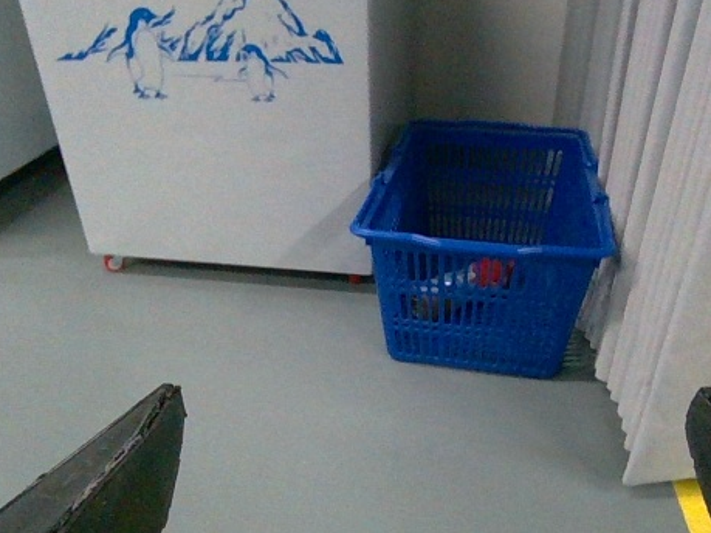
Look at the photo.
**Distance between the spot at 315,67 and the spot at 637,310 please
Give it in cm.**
52.9 cm.

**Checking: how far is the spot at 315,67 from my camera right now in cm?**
86.1 cm.

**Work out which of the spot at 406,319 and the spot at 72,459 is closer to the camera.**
The spot at 72,459.

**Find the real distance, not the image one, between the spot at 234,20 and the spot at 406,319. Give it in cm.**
47.8 cm.

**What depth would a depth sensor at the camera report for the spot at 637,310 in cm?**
70.2 cm.

